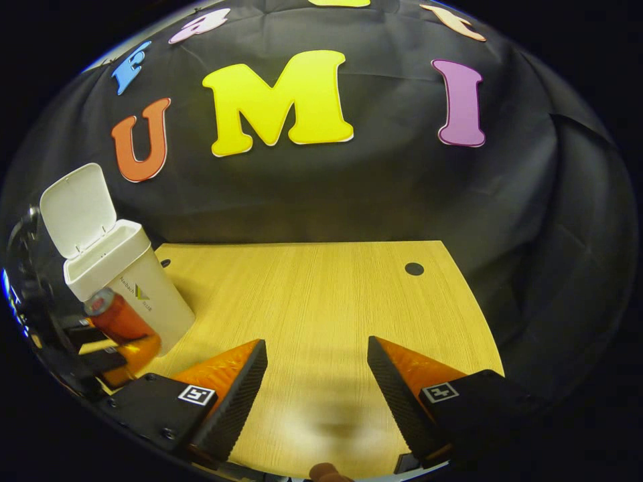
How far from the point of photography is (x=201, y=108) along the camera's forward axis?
1.335 feet

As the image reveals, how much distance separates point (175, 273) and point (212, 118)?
1.825 feet

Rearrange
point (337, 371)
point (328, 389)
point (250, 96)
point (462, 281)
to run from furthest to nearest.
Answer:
point (462, 281)
point (250, 96)
point (337, 371)
point (328, 389)

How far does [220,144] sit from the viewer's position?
0.468 metres

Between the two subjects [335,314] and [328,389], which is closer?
[328,389]

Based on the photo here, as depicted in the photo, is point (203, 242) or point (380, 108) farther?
point (203, 242)

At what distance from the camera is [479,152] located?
0.423m

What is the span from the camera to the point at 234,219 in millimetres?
616

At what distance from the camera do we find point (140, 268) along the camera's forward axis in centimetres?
28.6

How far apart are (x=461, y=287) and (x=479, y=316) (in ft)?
0.369

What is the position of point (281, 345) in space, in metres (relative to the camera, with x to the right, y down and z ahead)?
(-0.079, 0.236, 0.376)

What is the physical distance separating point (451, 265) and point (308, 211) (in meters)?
0.454

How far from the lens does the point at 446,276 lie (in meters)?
0.509

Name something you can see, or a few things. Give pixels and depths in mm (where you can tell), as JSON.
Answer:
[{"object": "bin", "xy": [129, 281]}, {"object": "can", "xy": [114, 314]}, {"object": "desktop", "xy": [317, 288], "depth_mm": 519}]

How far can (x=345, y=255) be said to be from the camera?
62.8cm

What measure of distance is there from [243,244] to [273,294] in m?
0.278

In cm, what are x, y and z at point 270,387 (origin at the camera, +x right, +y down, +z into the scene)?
(-8.9, 29.6, 29.1)

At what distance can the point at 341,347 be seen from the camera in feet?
1.204
